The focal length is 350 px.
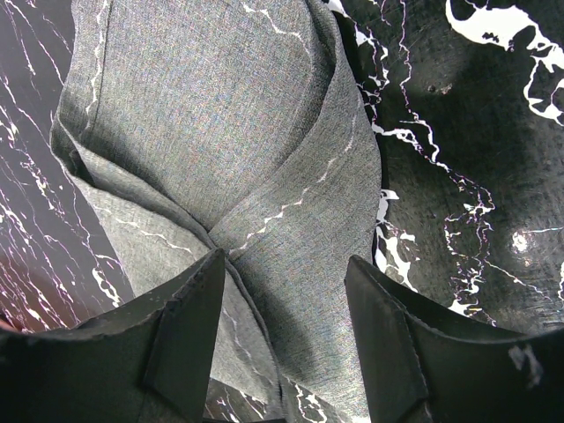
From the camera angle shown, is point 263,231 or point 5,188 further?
point 5,188

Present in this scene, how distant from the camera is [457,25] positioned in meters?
0.147

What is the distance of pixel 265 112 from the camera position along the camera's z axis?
202 millimetres

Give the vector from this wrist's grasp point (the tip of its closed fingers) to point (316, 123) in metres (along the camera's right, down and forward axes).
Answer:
(0.017, -0.064, 0.019)

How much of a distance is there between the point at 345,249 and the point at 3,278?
529mm

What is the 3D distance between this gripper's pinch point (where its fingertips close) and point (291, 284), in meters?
0.083

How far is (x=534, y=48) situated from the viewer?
0.452 feet

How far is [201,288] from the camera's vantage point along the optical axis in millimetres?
111

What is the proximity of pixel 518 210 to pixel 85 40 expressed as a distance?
0.963 ft

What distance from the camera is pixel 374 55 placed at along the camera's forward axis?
0.166 meters

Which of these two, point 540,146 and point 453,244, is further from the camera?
point 453,244

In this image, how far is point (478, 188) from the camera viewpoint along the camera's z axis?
0.167m

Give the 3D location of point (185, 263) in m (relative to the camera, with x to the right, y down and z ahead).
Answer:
(-0.079, 0.038, 0.271)

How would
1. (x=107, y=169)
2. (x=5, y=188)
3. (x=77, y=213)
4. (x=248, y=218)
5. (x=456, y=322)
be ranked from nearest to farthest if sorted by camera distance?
(x=456, y=322)
(x=248, y=218)
(x=107, y=169)
(x=77, y=213)
(x=5, y=188)

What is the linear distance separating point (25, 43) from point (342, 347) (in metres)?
0.337

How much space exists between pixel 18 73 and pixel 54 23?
0.250ft

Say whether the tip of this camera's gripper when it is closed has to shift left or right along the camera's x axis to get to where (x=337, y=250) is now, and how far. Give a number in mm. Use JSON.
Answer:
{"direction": "right", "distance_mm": 32}

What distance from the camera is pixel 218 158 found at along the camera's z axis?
0.753 feet

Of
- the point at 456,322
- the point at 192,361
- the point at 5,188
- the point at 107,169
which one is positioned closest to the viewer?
the point at 456,322

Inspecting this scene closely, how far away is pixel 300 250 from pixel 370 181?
0.066m

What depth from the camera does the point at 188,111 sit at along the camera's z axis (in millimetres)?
228

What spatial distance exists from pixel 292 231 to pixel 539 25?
15.5 cm

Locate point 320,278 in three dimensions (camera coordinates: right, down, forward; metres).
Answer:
(0.021, 0.038, 0.211)

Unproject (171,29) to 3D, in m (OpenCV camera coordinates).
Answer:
(-0.070, -0.115, 0.211)

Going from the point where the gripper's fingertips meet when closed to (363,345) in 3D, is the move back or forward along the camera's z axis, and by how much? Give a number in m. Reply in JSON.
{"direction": "back", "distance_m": 0.031}

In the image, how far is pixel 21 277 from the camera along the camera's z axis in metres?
0.459
